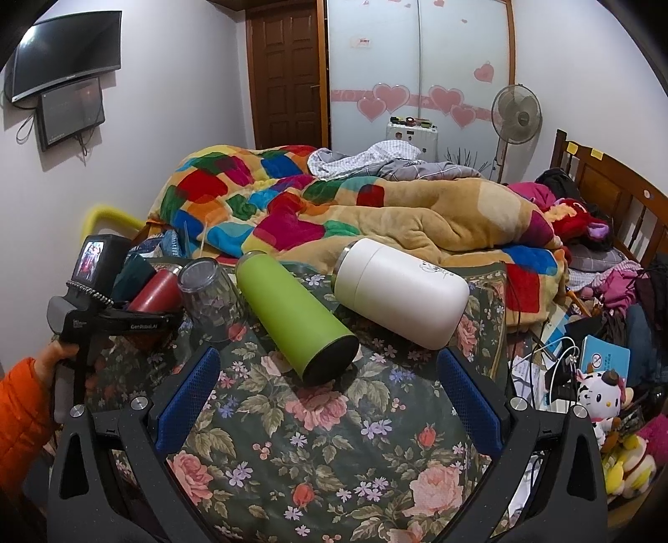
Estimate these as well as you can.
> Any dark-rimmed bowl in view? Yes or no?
No
> What's the depth of the colourful blanket at (334,208) in this frame? Round it.
0.69 m
